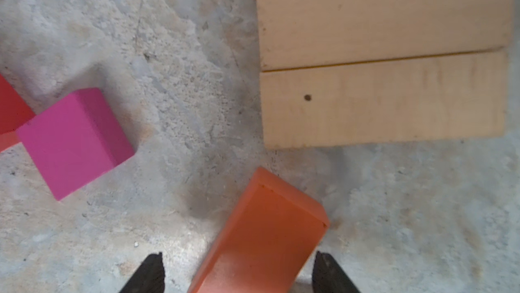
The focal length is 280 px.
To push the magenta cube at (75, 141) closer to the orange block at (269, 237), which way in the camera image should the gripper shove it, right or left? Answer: Right.
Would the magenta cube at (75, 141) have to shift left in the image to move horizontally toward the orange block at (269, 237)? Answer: No.
